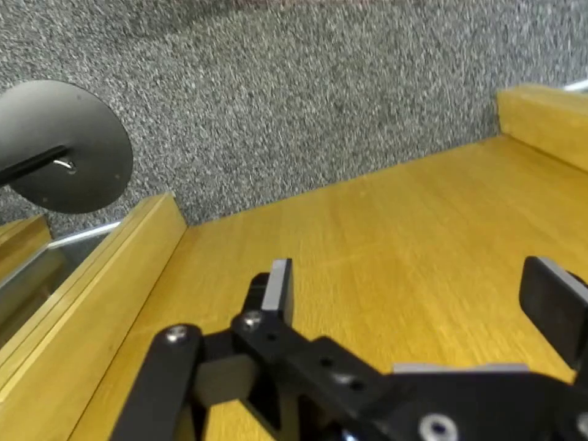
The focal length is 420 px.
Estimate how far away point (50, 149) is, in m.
1.046
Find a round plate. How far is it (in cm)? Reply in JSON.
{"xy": [47, 115], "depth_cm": 105.1}
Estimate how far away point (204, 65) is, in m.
1.033
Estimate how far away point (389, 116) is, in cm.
111.4
